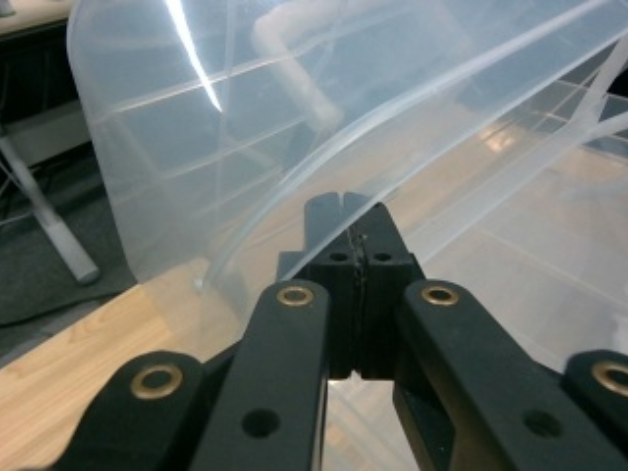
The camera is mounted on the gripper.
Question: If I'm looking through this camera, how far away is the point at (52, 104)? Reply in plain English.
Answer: From the viewpoint of this photo, the point at (52, 104) is 1.598 metres away.

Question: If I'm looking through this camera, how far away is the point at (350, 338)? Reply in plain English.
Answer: From the viewpoint of this photo, the point at (350, 338) is 0.091 metres away.

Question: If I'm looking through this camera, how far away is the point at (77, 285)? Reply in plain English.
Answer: From the viewpoint of this photo, the point at (77, 285) is 1.320 metres away.

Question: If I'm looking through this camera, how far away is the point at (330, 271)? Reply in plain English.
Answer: From the viewpoint of this photo, the point at (330, 271) is 0.089 metres away.

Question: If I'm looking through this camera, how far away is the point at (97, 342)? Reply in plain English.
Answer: From the viewpoint of this photo, the point at (97, 342) is 0.371 metres away.

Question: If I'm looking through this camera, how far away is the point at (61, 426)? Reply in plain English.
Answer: From the viewpoint of this photo, the point at (61, 426) is 0.315 metres away.

